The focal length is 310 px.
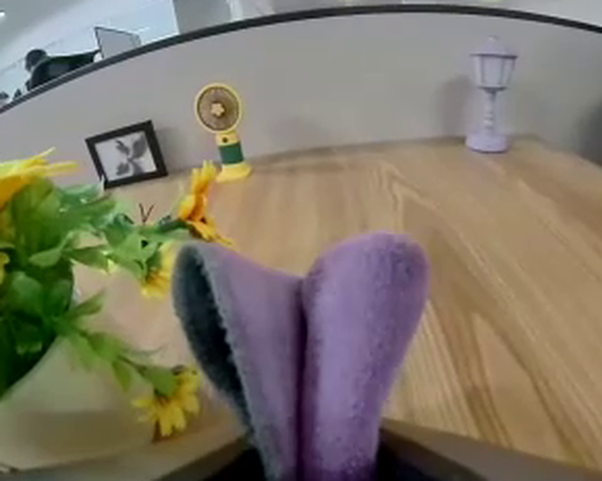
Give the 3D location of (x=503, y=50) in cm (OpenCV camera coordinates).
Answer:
(31.3, -30.5, 39.9)

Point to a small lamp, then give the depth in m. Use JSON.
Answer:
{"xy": [490, 96], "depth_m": 0.455}

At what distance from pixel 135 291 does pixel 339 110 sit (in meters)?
0.469

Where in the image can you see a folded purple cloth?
(320, 403)

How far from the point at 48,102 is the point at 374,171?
0.674m

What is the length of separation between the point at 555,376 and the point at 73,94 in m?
0.819

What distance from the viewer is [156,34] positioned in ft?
13.322

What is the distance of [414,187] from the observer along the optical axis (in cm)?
38.1

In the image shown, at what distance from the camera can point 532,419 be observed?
4.77 inches

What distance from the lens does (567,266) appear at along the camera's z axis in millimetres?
213

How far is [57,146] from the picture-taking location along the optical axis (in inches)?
23.14

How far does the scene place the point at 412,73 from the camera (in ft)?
1.723

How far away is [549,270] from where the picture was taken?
0.213m

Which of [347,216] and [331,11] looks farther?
[331,11]

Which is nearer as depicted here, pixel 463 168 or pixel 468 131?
pixel 463 168

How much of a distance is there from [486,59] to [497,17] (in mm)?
154

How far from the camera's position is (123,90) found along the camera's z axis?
21.24 inches

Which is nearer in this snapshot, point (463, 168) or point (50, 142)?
point (463, 168)

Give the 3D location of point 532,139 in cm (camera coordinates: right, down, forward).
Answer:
(46.6, -21.2, 53.2)
